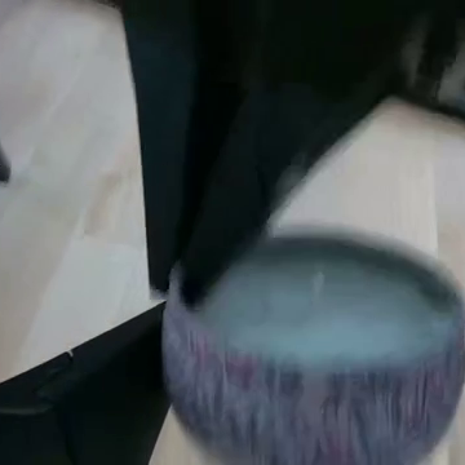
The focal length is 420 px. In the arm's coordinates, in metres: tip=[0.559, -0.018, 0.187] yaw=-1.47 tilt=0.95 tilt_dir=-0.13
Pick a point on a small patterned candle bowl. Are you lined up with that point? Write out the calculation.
Small patterned candle bowl: pixel (314, 375)
Going straight down, the gripper lands at: (332, 309)
Error right in the picture ≈ -0.016 m
Error up in the picture ≈ -0.026 m
Picture right, in the arm's axes = (cos(yaw), sin(yaw)) = (cos(-1.47), sin(-1.47)) = (0.101, -0.995)
Picture up, in the arm's axes = (-sin(yaw), cos(yaw)) = (0.995, 0.101)
Move = error right × picture right + error up × picture up = -0.016 × (0.101, -0.995) + (-0.026) × (0.995, 0.101) = (-0.027, 0.013) m
Goal = tip + move = (0.559, -0.018) + (-0.027, 0.013) = (0.532, -0.005) m
Length of the move = √((-0.027)² + 0.013²) = 0.030 m
Lined up (within 0.02 m)? 0.030 ≥ 0.02, so no
